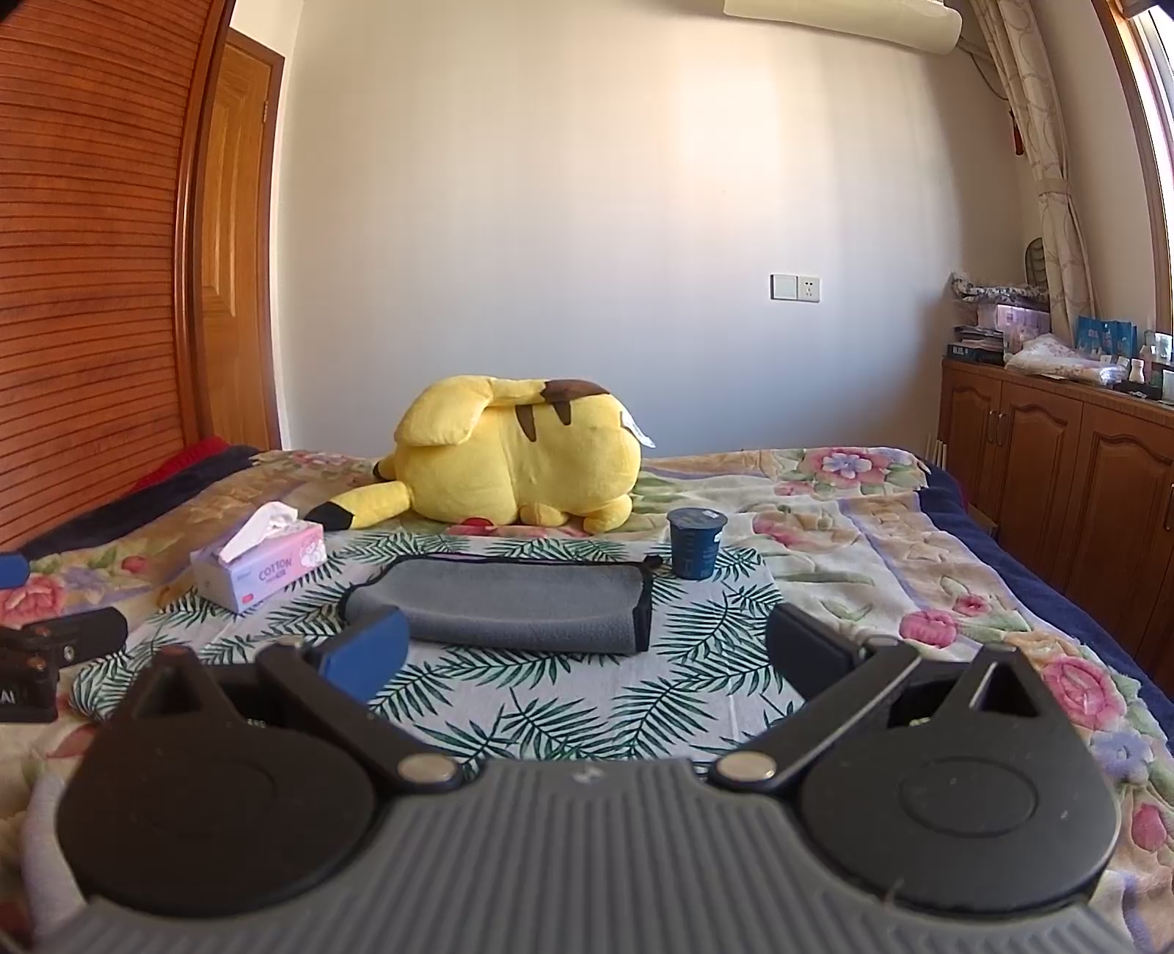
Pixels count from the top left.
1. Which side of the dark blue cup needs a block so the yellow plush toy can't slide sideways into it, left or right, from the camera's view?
Left.
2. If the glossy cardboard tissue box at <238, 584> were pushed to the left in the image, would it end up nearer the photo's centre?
No.
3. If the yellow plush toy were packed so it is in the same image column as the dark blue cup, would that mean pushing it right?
Yes.
